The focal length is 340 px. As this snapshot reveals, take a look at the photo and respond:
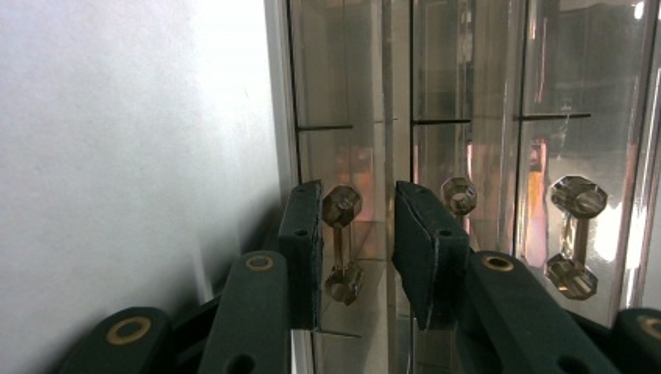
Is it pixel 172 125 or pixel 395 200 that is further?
pixel 395 200

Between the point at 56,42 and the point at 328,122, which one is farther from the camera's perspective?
the point at 328,122

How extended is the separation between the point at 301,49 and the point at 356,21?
17mm

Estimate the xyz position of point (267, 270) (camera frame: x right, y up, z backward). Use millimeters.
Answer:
(-11, -15, -61)

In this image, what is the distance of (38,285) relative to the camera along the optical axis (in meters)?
0.041

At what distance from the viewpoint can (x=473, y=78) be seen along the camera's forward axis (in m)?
0.104

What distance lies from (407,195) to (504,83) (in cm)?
4.8

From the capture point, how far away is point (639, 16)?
9.1cm

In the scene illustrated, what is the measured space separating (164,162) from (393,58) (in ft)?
0.214

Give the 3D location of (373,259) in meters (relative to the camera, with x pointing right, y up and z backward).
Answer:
(0.013, -0.022, -0.101)

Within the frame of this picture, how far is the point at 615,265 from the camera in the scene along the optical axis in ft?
0.333

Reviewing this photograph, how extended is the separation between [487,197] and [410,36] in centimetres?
5.5

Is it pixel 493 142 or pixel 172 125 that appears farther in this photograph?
pixel 493 142

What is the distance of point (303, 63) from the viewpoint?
9.6 centimetres

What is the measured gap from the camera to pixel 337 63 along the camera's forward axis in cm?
9.5

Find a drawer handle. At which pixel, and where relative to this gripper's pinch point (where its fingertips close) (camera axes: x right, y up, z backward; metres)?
[340,240], offset (-0.006, -0.008, 0.020)

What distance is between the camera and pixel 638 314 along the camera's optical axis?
54 mm

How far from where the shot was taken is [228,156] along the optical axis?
0.078m
